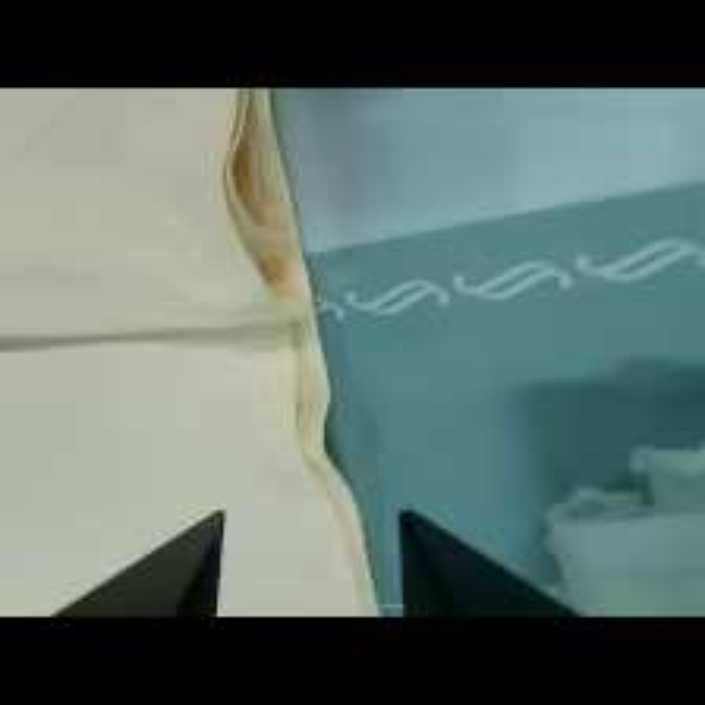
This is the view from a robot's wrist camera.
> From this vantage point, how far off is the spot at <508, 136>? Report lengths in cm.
21.5
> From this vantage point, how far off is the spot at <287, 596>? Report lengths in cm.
31.8
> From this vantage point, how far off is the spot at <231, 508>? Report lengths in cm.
31.1
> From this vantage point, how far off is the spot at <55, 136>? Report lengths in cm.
27.2
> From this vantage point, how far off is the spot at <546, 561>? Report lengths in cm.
26.0
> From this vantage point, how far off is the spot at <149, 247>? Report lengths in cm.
27.6
